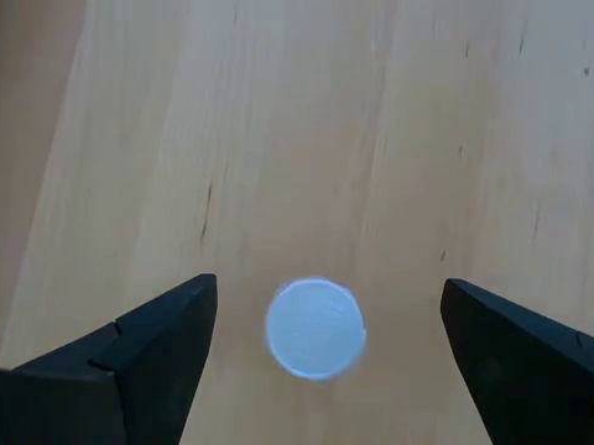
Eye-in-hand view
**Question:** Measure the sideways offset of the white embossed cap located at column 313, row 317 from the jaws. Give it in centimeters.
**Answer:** 0.5 centimeters left

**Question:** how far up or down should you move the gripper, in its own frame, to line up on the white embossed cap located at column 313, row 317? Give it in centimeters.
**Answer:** 0.5 centimeters down

